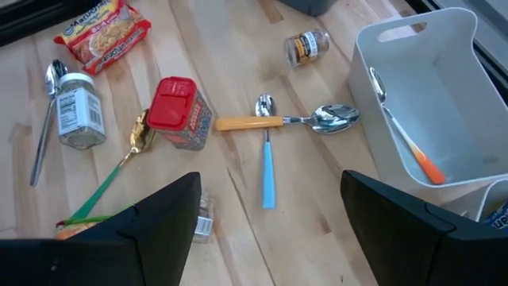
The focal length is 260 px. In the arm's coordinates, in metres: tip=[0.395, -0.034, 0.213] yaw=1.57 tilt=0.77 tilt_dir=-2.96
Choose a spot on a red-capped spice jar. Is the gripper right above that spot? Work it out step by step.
Red-capped spice jar: pixel (178, 114)
Where the gripper would land: (294, 226)
Error right in the image ≈ -0.118 m
Error up in the image ≈ 0.116 m
Image right, in the arm's axes = (cos(yaw), sin(yaw)) = (cos(1.57), sin(1.57)) = (0.001, 1.000)
Image up, in the arm's axes = (-sin(yaw), cos(yaw)) = (-1.000, 0.001)
Move = error right * image right + error up * image up = -0.118 * (0.001, 1.000) + 0.116 * (-1.000, 0.001) = (-0.116, -0.118) m
New position = tip + move = (0.395, -0.034) + (-0.116, -0.118) = (0.279, -0.152) m
Distance to move = sqrt((-0.116)^2 + (-0.118)^2) = 0.165 m
Lined up (within 0.02 m)? 0.165 >= 0.02, so no
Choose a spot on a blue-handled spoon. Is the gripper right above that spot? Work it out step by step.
Blue-handled spoon: pixel (267, 162)
Where the gripper would land: (294, 226)
Error right in the image ≈ -0.029 m
Error up in the image ≈ 0.079 m
Image right, in the arm's axes = (cos(yaw), sin(yaw)) = (cos(1.57), sin(1.57)) = (0.001, 1.000)
Image up, in the arm's axes = (-sin(yaw), cos(yaw)) = (-1.000, 0.001)
Move = error right * image right + error up * image up = -0.029 * (0.001, 1.000) + 0.079 * (-1.000, 0.001) = (-0.079, -0.029) m
New position = tip + move = (0.395, -0.034) + (-0.079, -0.029) = (0.316, -0.063) m
Distance to move = sqrt((-0.079)^2 + (-0.029)^2) = 0.084 m
Lined up (within 0.02 m)? 0.084 >= 0.02, so no
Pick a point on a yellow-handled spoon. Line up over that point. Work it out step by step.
Yellow-handled spoon: pixel (277, 121)
Where the gripper would land: (294, 226)
Error right in the image ≈ -0.014 m
Error up in the image ≈ 0.134 m
Image right, in the arm's axes = (cos(yaw), sin(yaw)) = (cos(1.57), sin(1.57)) = (0.001, 1.000)
Image up, in the arm's axes = (-sin(yaw), cos(yaw)) = (-1.000, 0.001)
Move = error right * image right + error up * image up = -0.014 * (0.001, 1.000) + 0.134 * (-1.000, 0.001) = (-0.134, -0.014) m
New position = tip + move = (0.395, -0.034) + (-0.134, -0.014) = (0.261, -0.048) m
Distance to move = sqrt((-0.134)^2 + (-0.014)^2) = 0.135 m
Lined up before moving (within 0.02 m)? 0.135 >= 0.02, so no
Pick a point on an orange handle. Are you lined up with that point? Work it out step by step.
Orange handle: pixel (417, 152)
Where the gripper would land: (294, 226)
Error right in the image ≈ 0.157 m
Error up in the image ≈ 0.086 m
Image right, in the arm's axes = (cos(yaw), sin(yaw)) = (cos(1.57), sin(1.57)) = (0.001, 1.000)
Image up, in the arm's axes = (-sin(yaw), cos(yaw)) = (-1.000, 0.001)
Move = error right * image right + error up * image up = 0.157 * (0.001, 1.000) + 0.086 * (-1.000, 0.001) = (-0.086, 0.157) m
New position = tip + move = (0.395, -0.034) + (-0.086, 0.157) = (0.309, 0.123) m
Distance to move = sqrt((-0.086)^2 + 0.157^2) = 0.179 m
Lined up (within 0.02 m)? 0.179 >= 0.02, so no
